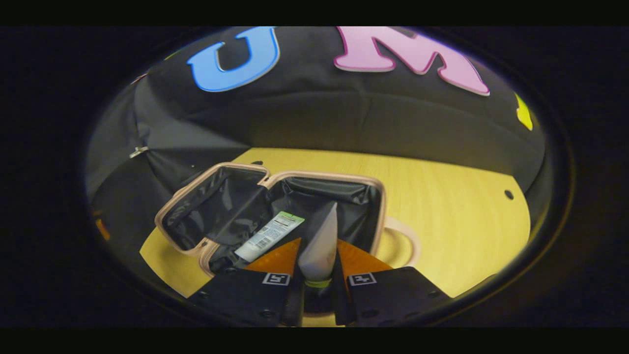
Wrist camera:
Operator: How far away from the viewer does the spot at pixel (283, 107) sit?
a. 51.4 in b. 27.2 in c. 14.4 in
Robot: c
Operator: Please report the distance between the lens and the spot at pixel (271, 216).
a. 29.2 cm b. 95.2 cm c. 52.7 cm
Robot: a
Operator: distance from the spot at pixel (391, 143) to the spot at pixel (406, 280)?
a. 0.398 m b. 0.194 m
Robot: a
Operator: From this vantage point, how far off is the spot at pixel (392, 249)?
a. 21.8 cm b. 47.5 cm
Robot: a
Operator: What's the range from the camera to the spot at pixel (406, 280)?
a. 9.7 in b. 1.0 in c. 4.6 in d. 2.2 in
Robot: d
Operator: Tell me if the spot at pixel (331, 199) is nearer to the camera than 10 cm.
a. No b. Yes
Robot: a
